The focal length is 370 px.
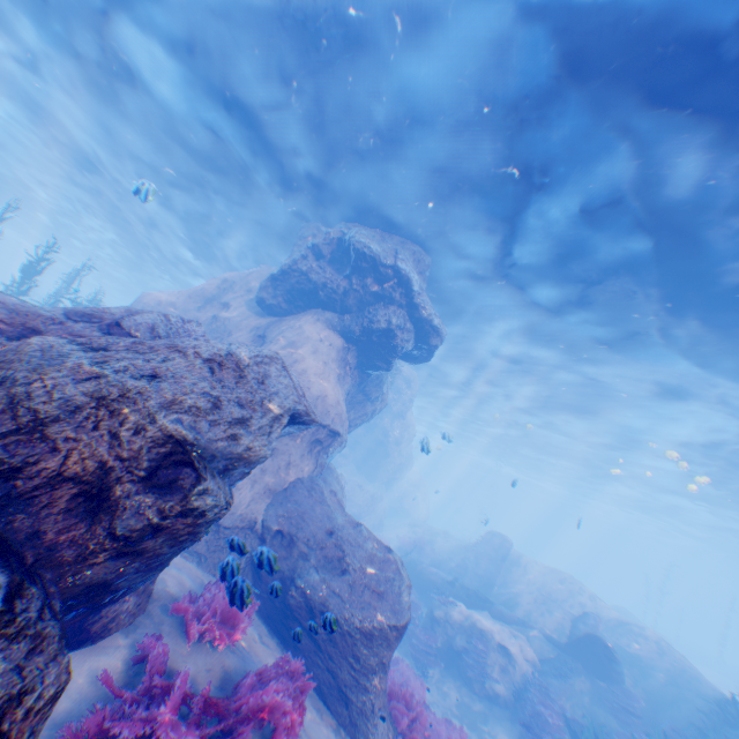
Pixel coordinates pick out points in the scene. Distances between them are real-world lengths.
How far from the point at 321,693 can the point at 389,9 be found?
13429 mm

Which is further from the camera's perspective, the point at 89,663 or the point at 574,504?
the point at 574,504

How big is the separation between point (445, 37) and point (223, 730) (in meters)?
11.8

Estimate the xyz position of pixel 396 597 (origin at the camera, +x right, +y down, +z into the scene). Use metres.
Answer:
(0.55, 4.61, 7.47)

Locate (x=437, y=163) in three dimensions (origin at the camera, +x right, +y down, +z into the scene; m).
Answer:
(1.91, -5.83, 10.45)

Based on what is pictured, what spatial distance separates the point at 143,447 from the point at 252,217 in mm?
16385

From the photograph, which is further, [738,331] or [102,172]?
[102,172]

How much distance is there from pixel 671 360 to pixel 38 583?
61.9ft

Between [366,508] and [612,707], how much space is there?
16.5 m

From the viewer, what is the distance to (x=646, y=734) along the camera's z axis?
11172 millimetres

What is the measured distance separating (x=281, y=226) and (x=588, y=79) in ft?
42.5

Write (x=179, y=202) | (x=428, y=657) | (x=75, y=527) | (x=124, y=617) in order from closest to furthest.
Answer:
(x=75, y=527)
(x=124, y=617)
(x=428, y=657)
(x=179, y=202)

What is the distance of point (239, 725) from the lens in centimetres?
407

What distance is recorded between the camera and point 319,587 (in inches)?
287

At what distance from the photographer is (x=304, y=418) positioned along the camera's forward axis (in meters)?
6.56

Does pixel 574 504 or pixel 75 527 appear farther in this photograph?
pixel 574 504

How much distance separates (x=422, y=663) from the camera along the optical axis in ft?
44.1

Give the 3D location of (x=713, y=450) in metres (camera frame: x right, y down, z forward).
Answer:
(19.60, 4.64, 21.08)

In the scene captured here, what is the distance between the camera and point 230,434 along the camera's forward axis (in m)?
4.22

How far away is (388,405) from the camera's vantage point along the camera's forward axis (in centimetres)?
2827

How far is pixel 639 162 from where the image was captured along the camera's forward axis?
8289mm

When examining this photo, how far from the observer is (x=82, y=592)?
3.38 m

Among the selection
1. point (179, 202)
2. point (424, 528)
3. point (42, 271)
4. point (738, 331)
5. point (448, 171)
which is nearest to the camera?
point (448, 171)
